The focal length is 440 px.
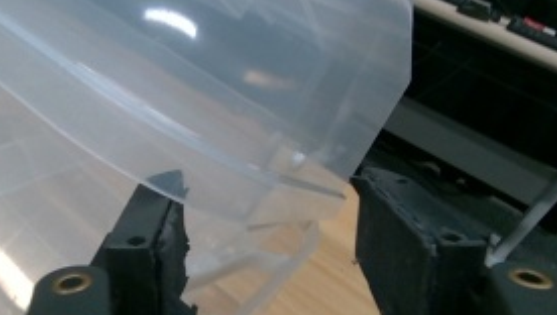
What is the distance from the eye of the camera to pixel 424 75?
1.88 meters

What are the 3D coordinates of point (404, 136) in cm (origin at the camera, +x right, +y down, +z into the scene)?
(46.8, -7.8, 170.6)

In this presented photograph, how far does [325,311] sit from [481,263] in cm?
26.9

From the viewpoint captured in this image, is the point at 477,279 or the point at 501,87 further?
the point at 501,87

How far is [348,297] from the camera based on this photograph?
34.8 centimetres

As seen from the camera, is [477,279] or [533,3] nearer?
[477,279]

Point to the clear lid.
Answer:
(293, 162)

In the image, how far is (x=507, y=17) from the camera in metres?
1.43

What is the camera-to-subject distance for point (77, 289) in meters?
0.06

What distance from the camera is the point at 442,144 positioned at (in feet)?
5.42

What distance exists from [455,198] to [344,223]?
5.533 ft

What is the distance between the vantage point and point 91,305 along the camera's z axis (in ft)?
0.20

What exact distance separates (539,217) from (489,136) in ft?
1.46

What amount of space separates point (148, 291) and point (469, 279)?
0.06m

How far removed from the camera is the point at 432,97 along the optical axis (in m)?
1.90

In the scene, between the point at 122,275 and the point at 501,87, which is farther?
the point at 501,87

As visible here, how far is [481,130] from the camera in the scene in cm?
188.5

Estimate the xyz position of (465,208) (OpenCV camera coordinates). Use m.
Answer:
(0.777, 0.218, 1.917)
